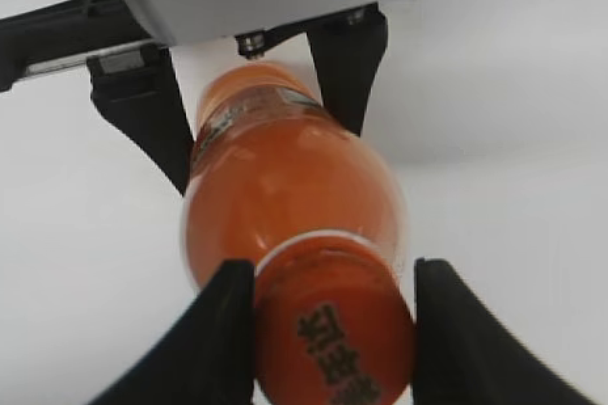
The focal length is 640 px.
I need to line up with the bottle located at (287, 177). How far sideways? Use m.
0.010m left.
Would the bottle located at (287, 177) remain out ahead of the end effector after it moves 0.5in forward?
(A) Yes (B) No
(A) Yes
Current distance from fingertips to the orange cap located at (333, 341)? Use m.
0.016m.
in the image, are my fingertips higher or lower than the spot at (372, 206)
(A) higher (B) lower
(B) lower
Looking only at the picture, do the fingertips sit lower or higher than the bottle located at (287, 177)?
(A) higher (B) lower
(B) lower
